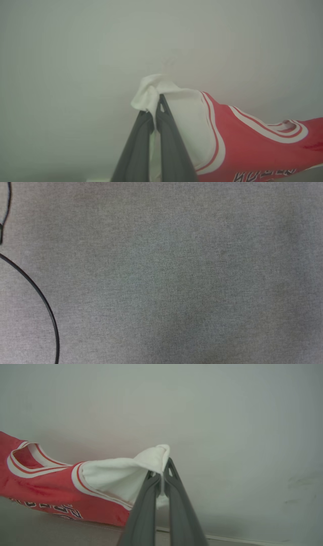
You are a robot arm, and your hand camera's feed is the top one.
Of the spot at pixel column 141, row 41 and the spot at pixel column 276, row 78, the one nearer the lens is the spot at pixel column 141, row 41.
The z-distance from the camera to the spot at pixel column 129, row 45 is 26 centimetres.
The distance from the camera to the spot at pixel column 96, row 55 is 26 centimetres.
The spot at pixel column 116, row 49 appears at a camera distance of 26 centimetres.
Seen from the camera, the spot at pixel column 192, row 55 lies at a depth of 27 centimetres.
